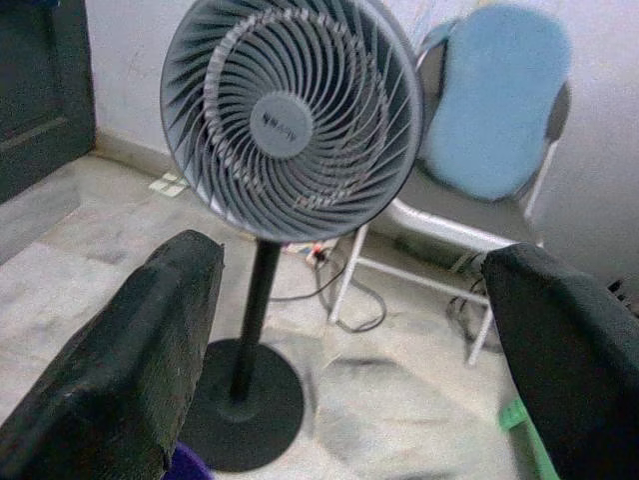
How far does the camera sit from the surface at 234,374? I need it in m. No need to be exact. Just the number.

0.80

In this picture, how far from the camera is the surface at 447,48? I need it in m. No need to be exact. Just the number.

1.00

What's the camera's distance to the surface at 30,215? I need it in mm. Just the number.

1088

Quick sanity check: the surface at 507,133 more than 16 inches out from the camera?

Yep.

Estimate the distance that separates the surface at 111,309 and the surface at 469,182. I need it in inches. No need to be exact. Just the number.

42

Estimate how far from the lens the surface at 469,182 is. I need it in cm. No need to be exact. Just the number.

102

